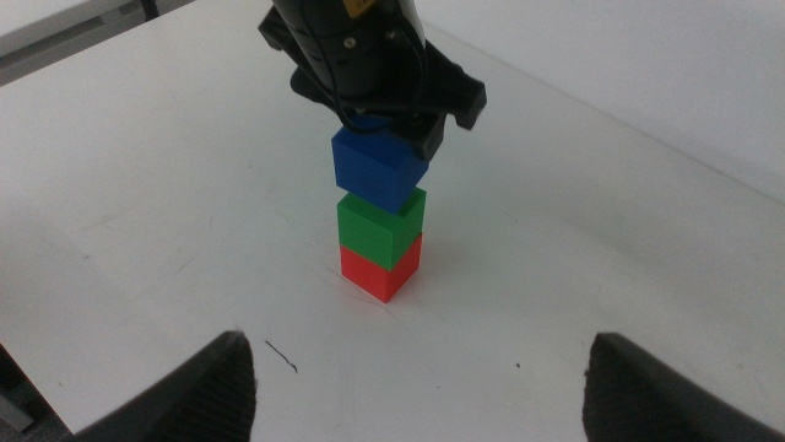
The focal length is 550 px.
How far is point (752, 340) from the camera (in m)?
0.474
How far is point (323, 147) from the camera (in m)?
0.599
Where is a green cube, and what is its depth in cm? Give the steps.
Position in the image: (377, 233)
Endpoints: (338, 232), (420, 228)
Size in the image = √((420 - 338)² + (232 - 228)²) = 82 px
True size ≈ 6.5 cm
Depth = focal length · true size / size in the image = 550 · 6.5 / 82 = 43.6 cm
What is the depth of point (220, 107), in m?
0.632
